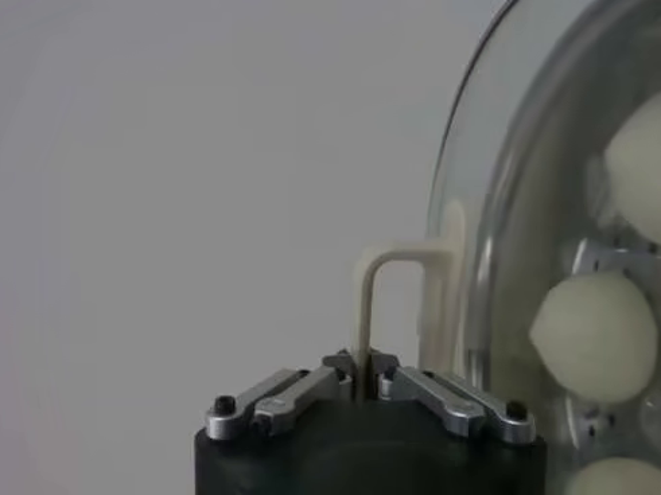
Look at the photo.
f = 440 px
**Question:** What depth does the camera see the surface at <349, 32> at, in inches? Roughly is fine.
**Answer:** Roughly 17 inches from the viewpoint.

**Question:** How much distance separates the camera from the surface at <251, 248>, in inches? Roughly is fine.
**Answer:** 18 inches, roughly.

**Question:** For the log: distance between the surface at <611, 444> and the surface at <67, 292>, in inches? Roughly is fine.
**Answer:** They're about 20 inches apart.

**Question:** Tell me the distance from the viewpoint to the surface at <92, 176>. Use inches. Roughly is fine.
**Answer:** Roughly 19 inches.

